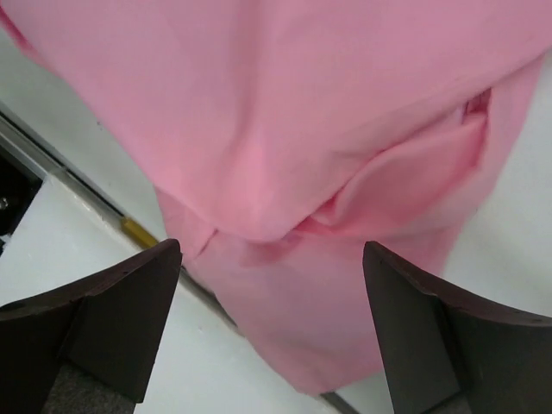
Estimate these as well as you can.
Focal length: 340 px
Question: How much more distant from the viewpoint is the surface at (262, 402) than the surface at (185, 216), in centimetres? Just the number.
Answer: 4.7

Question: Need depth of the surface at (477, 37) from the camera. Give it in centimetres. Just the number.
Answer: 20.3

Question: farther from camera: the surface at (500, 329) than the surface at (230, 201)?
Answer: no

